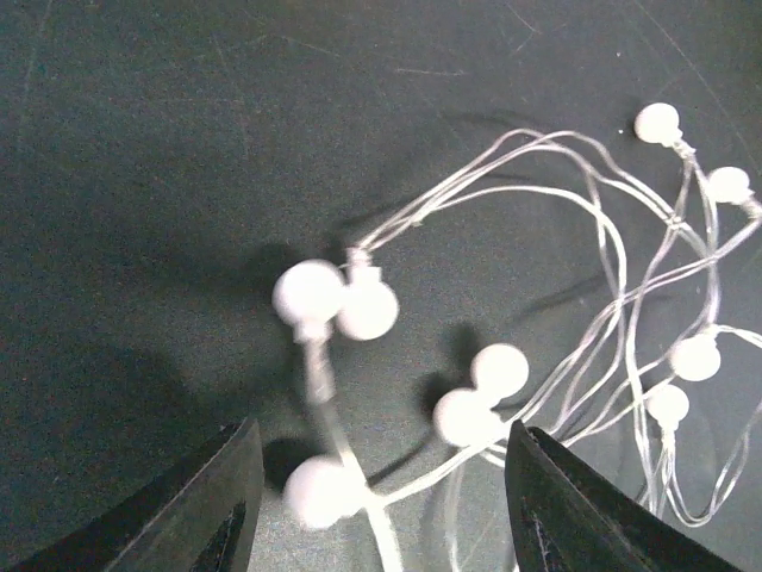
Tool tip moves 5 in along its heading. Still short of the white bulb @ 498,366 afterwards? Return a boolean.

False

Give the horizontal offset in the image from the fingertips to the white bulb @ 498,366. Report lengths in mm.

Right by 35 mm

